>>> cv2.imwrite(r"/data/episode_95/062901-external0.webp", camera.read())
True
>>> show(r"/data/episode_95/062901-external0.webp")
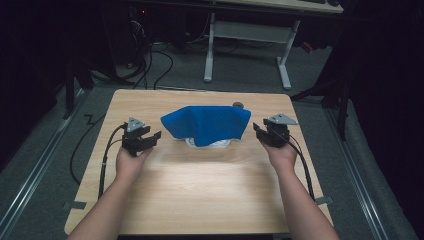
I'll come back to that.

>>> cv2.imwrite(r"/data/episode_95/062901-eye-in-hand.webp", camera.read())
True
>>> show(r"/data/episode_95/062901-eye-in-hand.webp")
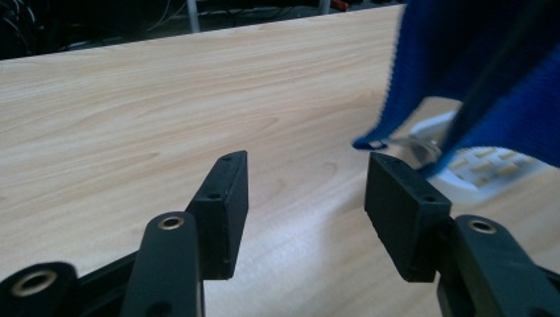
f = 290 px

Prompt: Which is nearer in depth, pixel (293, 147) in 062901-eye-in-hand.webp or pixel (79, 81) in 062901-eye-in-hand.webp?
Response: pixel (293, 147) in 062901-eye-in-hand.webp

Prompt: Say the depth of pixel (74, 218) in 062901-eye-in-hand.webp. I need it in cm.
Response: 17.3 cm

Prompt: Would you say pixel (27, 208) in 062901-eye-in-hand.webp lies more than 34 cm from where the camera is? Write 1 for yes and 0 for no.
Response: 0

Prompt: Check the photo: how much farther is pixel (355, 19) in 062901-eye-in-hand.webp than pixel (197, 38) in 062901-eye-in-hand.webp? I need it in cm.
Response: 6.6 cm

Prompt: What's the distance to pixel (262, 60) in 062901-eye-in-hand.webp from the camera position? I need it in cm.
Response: 30.6 cm

